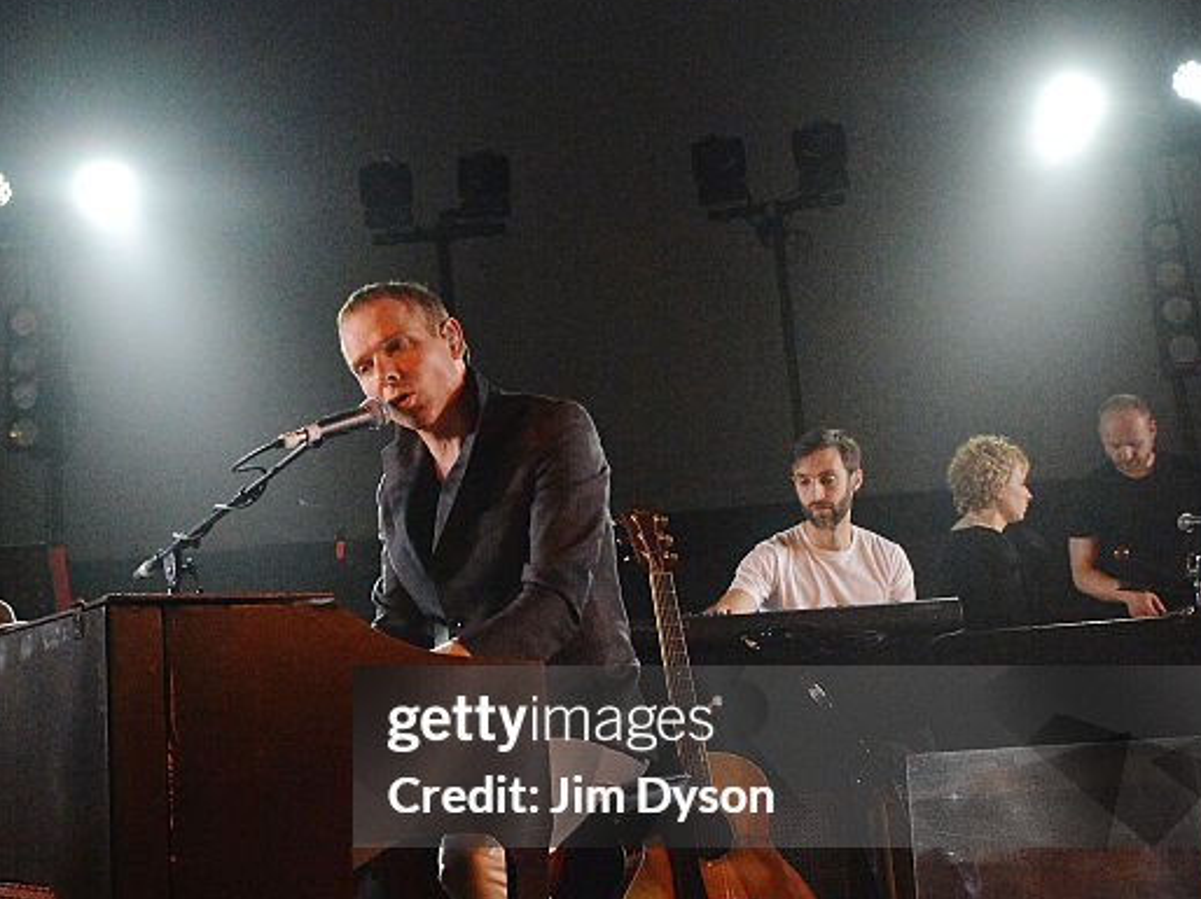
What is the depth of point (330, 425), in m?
3.117
